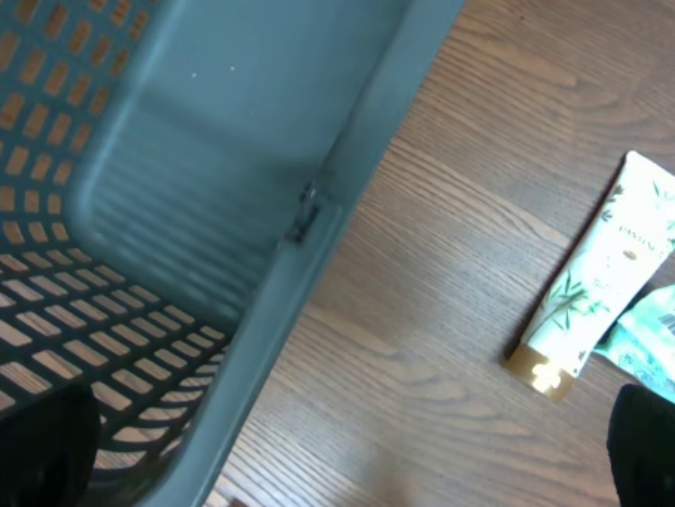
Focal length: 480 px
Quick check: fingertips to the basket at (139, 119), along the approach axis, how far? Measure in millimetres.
About 396mm.

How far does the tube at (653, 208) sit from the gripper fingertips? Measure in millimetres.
About 391mm.

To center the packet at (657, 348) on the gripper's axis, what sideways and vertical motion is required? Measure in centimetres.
24.5cm to the right, 17.0cm down.

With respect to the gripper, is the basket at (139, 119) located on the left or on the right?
Left.

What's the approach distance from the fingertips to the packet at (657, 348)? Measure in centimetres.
About 23.2cm.

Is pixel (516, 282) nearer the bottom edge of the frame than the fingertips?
No.

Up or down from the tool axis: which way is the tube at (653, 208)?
Down.

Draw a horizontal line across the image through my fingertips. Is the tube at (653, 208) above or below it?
Above.

